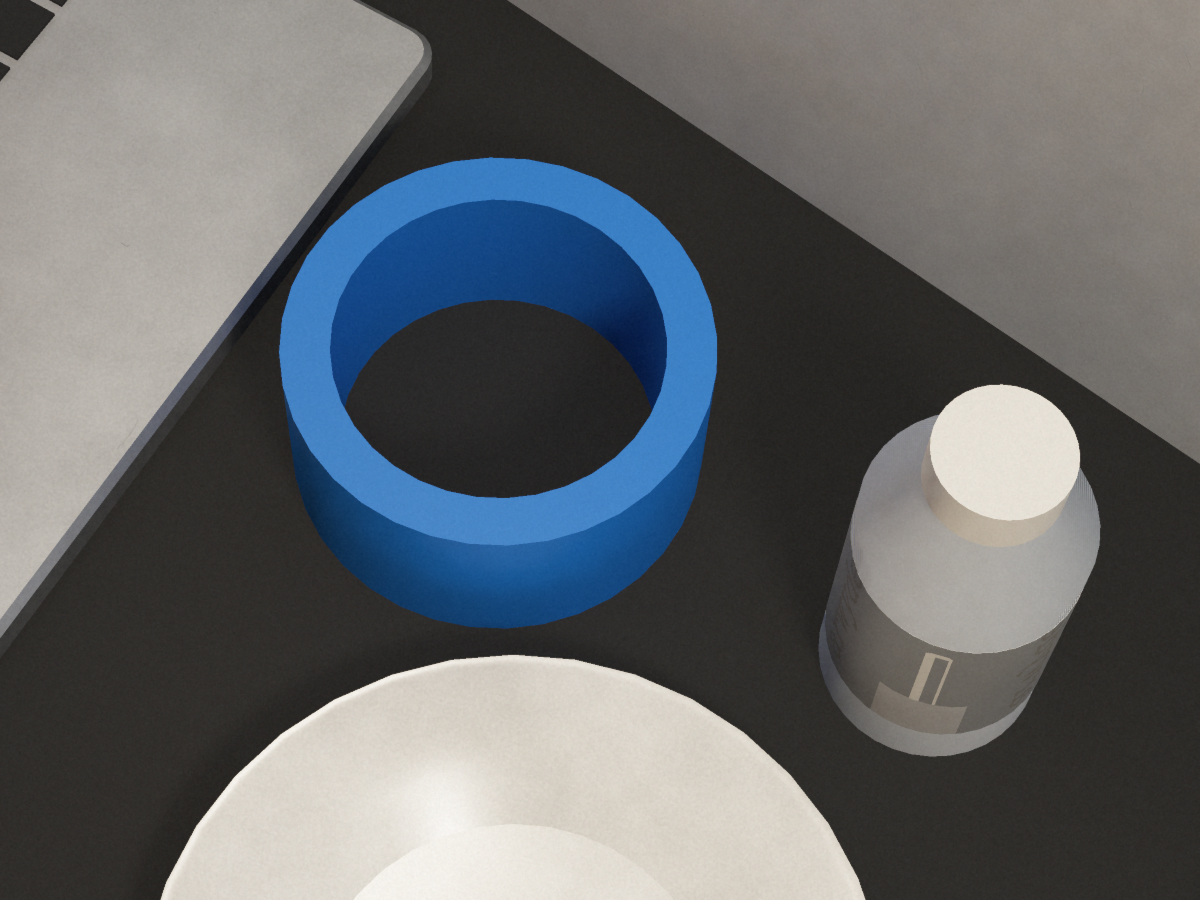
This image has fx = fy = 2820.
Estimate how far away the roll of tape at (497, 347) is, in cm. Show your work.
Actual size ≈ 10.9 cm
Edges: (478, 159), (527, 625)
Size in the image = √((527 - 478)² + (625 - 159)²) = 469 px
Distance = focal length × actual size / size in the image = 2820 × 10.9 / 469 = 65.5 cm
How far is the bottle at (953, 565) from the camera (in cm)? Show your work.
Actual size ≈ 5.0 cm
Edges: (851, 518), (1068, 619)
Size in the image = √((1068 - 851)² + (619 - 518)²) = 239 px
Distance = focal length × actual size / size in the image = 2820 × 5.0 / 239 = 59.0 cm
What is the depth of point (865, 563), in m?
0.589
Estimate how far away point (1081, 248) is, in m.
0.646
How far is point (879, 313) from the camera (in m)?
0.698
